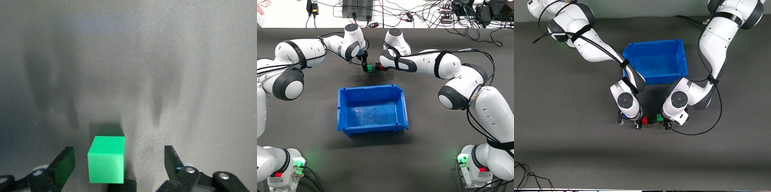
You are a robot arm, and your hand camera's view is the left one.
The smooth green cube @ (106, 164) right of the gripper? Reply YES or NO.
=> NO
